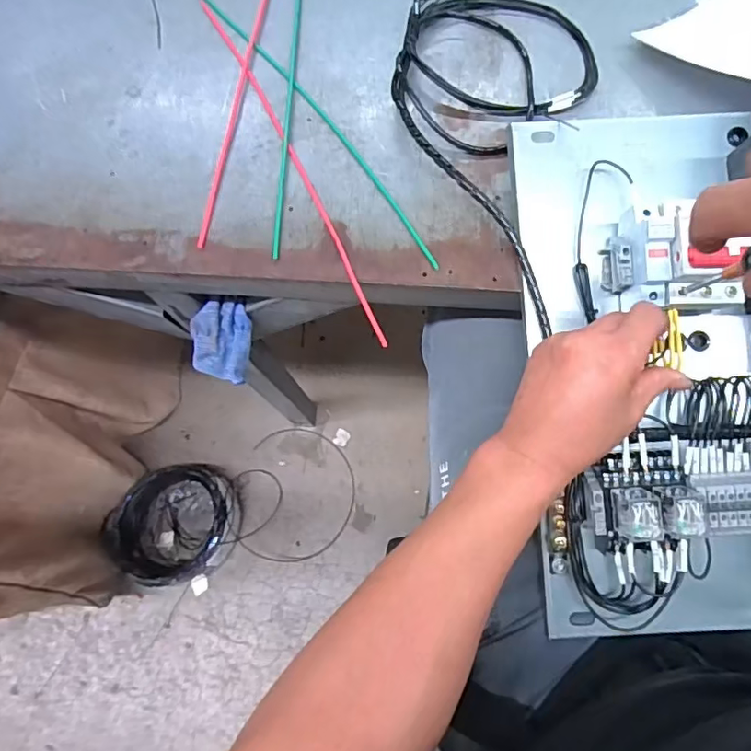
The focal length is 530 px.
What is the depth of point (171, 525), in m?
0.879
